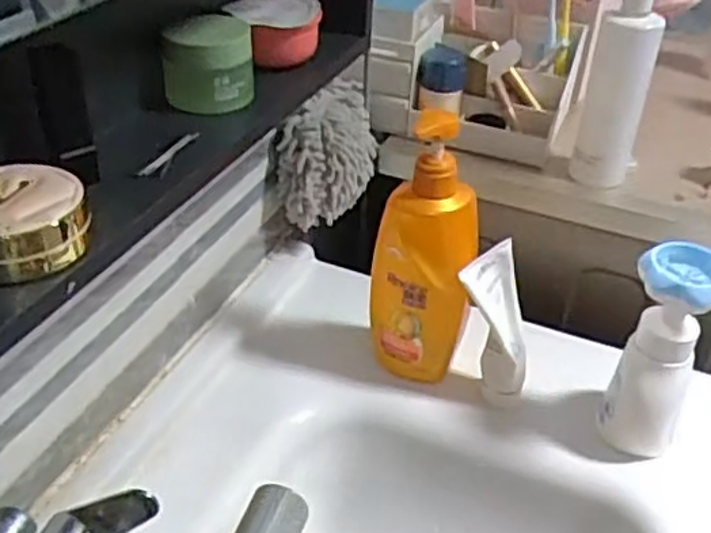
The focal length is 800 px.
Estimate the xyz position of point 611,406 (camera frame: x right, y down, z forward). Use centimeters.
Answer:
(22.7, 12.4, 71.0)

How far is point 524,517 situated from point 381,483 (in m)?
0.13

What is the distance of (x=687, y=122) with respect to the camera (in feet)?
3.26

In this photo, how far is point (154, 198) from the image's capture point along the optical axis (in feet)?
1.58

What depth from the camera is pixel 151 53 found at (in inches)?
21.31

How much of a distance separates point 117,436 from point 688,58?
0.90m

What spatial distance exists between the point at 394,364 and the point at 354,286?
0.14 meters

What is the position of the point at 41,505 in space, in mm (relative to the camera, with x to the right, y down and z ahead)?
(-240, 182, 610)

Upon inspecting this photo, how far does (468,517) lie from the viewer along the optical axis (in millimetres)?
735

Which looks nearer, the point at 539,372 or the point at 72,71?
the point at 72,71

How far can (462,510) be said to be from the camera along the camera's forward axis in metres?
0.74

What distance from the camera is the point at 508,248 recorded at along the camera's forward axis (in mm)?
713

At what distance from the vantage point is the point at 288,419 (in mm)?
744

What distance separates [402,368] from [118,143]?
1.154 feet

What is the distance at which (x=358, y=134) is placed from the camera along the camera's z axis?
0.84 metres

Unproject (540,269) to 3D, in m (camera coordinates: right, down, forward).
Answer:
(0.211, 0.003, 0.911)

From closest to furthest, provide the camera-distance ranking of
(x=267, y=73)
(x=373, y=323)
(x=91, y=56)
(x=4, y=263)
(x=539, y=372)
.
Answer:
(x=4, y=263) → (x=91, y=56) → (x=267, y=73) → (x=373, y=323) → (x=539, y=372)

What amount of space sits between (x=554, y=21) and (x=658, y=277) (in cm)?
38.5

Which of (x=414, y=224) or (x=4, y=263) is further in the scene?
(x=414, y=224)

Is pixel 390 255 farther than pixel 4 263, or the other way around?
pixel 390 255

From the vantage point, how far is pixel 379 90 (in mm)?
881

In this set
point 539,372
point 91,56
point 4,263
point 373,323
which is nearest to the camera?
point 4,263

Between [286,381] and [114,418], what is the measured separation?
0.17m
